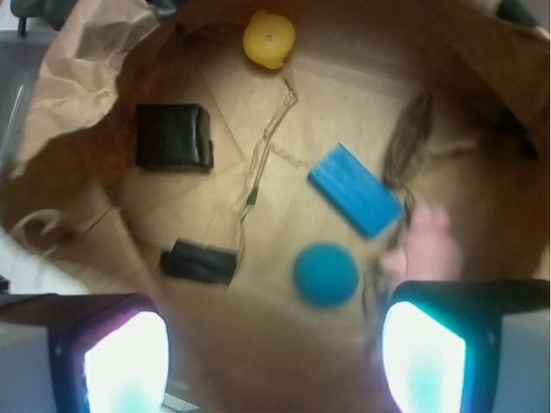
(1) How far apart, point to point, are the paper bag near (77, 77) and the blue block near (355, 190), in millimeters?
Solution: Straight line: 163 millimeters.
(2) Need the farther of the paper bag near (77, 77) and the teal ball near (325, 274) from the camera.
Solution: The teal ball is the more distant one.
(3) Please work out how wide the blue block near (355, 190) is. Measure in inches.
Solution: It's about 1.3 inches across.
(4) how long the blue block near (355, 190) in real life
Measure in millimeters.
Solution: Looks like 62 millimeters.
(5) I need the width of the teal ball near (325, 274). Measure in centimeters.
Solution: Just about 4.3 centimeters.
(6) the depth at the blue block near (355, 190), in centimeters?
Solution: I'd estimate 18.8 centimeters.
